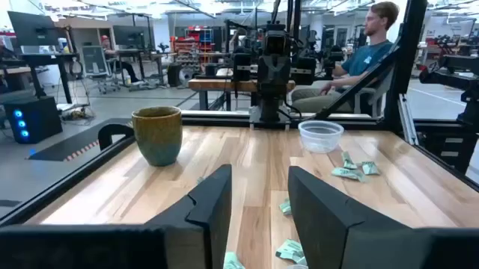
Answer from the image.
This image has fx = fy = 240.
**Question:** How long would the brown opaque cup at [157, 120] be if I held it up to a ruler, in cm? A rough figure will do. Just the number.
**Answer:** 13

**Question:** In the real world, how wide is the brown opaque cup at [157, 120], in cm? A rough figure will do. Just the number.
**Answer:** 9

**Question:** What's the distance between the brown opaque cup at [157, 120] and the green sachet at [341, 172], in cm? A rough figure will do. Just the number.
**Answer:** 38

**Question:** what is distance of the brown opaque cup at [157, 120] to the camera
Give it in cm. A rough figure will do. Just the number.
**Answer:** 48

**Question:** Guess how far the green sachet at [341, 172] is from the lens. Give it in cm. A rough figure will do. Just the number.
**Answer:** 49

